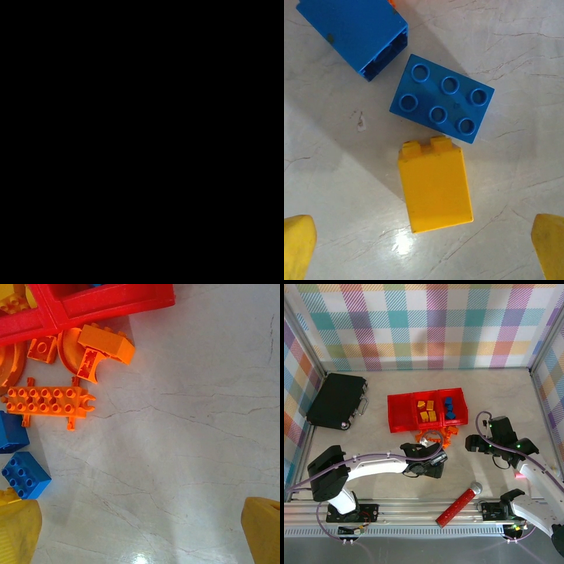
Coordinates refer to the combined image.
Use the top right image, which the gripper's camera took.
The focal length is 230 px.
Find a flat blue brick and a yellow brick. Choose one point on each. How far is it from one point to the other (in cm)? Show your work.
Flat blue brick: at (442, 106), depth ~ 11.8 cm
Yellow brick: at (435, 186), depth ~ 11.1 cm
Difference in the image plane ~ 4.0 cm
Depth difference = 11.8 - 11.1 = 0.7 cm
Straight-line distance = sqrt(difference in the image plane**2 + depth difference**2) = sqrt(4.0**2 + 0.7**2) = 4.1 cm
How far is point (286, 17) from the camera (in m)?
0.126
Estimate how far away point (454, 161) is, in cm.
11.0
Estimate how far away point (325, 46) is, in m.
0.130
